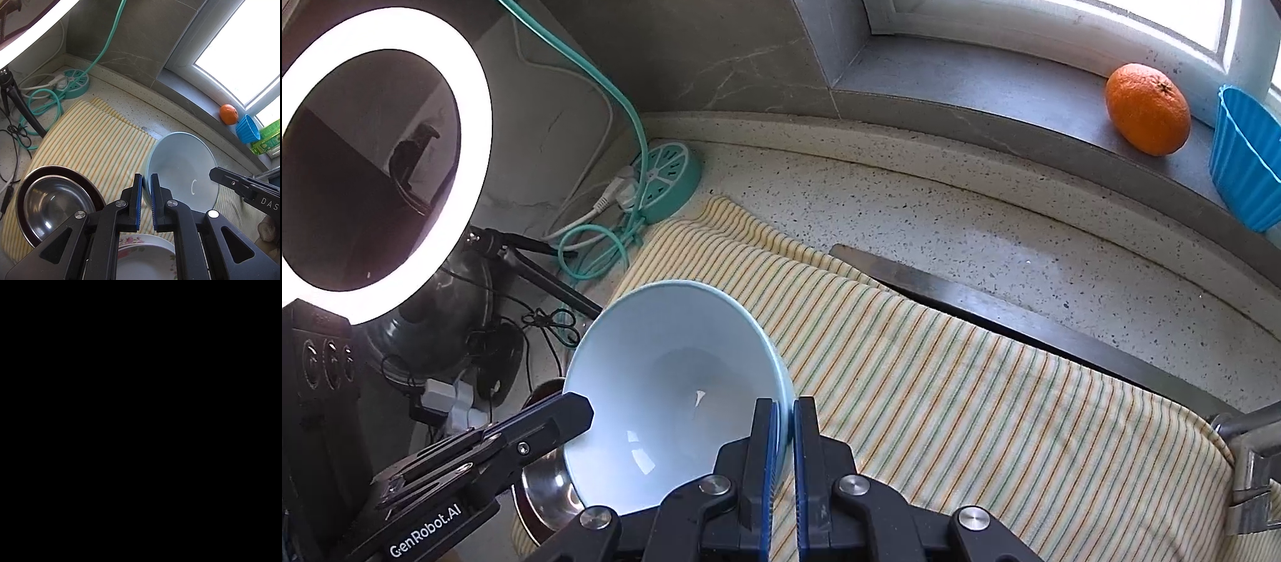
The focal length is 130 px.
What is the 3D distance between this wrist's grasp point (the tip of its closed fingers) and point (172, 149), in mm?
53

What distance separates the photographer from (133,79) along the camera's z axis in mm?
386

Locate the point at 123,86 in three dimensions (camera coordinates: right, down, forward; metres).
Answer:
(-0.054, -0.173, 0.404)

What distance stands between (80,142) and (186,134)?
0.21 metres

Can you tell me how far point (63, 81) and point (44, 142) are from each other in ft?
0.58

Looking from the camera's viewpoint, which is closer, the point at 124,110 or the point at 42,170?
the point at 42,170

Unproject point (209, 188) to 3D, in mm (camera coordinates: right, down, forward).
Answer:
(93, 66, 152)

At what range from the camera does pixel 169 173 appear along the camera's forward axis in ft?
0.53

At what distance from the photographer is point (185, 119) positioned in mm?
416

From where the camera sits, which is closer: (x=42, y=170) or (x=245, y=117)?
(x=42, y=170)

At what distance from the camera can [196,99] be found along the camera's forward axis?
1.283 feet

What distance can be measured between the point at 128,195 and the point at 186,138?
0.341 ft

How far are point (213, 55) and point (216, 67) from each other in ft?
0.17

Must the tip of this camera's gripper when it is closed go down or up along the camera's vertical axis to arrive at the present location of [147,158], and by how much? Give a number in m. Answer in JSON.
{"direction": "up", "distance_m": 0.020}

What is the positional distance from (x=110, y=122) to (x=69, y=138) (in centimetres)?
10.0

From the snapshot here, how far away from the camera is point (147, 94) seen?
399 mm

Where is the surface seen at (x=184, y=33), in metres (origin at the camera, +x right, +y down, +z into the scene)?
(0.133, -0.330, 0.296)

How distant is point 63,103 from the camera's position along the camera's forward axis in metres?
0.32

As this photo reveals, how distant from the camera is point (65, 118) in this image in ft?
0.85

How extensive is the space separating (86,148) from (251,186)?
0.27 metres

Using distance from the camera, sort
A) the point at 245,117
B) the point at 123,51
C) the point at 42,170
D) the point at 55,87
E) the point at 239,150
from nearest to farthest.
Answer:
the point at 42,170, the point at 55,87, the point at 123,51, the point at 245,117, the point at 239,150

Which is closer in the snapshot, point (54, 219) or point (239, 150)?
point (54, 219)

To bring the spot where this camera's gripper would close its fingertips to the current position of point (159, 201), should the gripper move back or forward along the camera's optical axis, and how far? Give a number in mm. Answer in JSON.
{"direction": "back", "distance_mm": 50}

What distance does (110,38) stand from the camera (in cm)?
19.4

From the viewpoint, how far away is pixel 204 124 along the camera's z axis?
0.41 m

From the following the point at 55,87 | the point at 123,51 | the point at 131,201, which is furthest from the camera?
the point at 123,51

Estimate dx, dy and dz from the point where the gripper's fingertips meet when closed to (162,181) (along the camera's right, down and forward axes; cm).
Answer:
(2.2, 1.3, 2.7)
